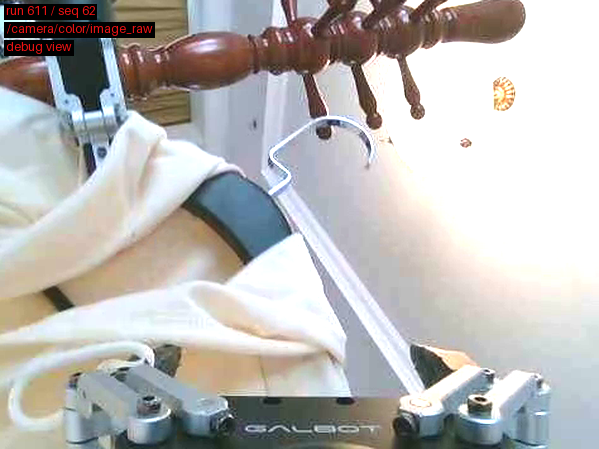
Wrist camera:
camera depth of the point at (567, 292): 2.0 m
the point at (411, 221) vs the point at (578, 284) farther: the point at (411, 221)
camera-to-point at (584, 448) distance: 2.0 m
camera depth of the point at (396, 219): 2.9 m
